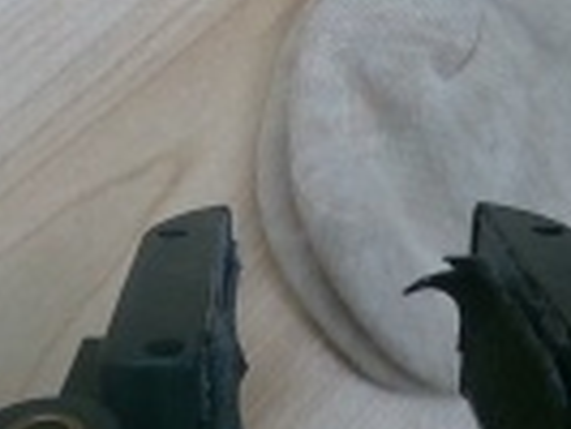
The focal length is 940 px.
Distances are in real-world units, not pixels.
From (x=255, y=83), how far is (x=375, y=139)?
0.84 inches

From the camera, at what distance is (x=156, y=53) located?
0.485 ft

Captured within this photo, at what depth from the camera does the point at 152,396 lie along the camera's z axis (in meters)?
0.08

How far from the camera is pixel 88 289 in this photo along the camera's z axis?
139mm

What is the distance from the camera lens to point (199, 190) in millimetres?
146

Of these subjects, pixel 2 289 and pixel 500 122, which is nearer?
pixel 2 289

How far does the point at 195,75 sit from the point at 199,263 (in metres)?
0.06

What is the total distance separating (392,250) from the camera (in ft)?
0.49

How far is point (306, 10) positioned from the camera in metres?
0.15

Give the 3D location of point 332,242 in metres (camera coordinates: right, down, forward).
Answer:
(0.007, 0.005, 0.149)

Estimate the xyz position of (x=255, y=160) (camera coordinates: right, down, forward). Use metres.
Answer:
(-0.005, -0.008, 0.149)

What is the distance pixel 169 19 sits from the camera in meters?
0.15

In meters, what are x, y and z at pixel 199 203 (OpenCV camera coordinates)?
(-0.013, -0.001, 0.145)

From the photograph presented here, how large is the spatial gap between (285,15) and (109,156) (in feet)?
0.12

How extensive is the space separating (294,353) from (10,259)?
45 millimetres

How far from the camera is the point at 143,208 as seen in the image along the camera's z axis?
0.14 meters

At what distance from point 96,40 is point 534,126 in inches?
2.87

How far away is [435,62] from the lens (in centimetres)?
15.7
